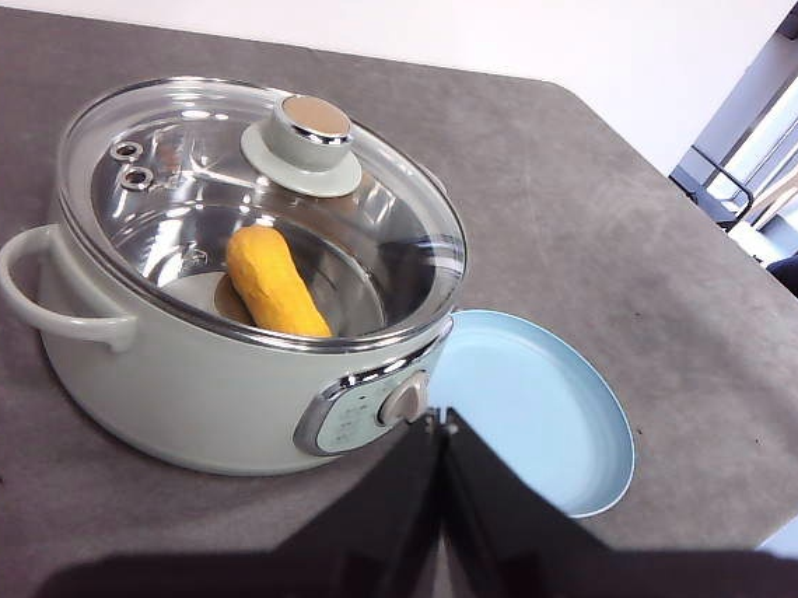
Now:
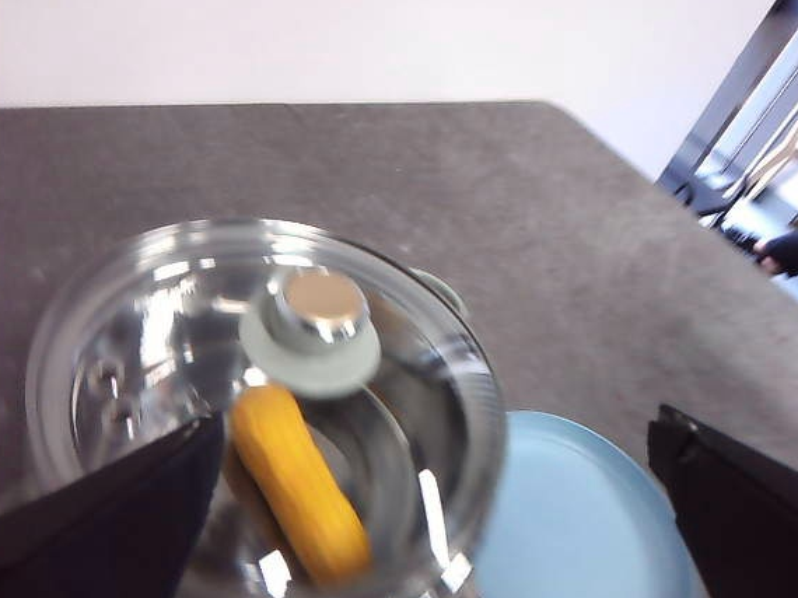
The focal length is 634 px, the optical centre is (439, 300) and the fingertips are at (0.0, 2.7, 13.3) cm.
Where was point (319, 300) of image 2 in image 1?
[312, 117]
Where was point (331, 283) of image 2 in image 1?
[324, 109]
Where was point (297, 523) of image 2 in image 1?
[276, 323]
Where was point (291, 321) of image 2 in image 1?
[286, 124]
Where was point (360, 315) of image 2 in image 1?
[346, 136]
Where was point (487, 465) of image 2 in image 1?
[445, 299]
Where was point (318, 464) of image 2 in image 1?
[300, 284]
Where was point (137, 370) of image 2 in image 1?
[153, 169]
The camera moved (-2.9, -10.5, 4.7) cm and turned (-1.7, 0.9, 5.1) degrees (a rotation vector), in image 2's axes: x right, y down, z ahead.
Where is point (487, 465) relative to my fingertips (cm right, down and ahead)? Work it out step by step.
Match in image 1: (445, 299)
Lens distortion: small
With the camera's turn undone = (445, 299) rotated by (1.7, -0.9, -5.1) degrees = (434, 280)
Parallax in y = 280 − 465 = -185 px
Pixels from centre = 280 − 300 = -20 px
Depth = (focal length × move down − pixels from centre × move ahead) ÷ parallax = (634 × (-10.5) − (-20) × 4.7) ÷ (-185) = (-6657 − (-94)) ÷ (-185) = -6563 ÷ (-185) = 35.5 cm
Right of the camera = (x − centre x) × depth ÷ focal length = (487 − 439) × 35.5 ÷ 634 = 2.7 cm
Down from the camera = (y − centre y) × depth ÷ focal length = (465 − 300) × 35.5 ÷ 634 = 9.2 cm
Offset = (right, down, depth) − fingertips = (2.7, 9.2, 35.5) − (0.0, 2.7, 13.3) = (2.7, 6.5, 22.2) cm
Is that point where the fingertips would close? no
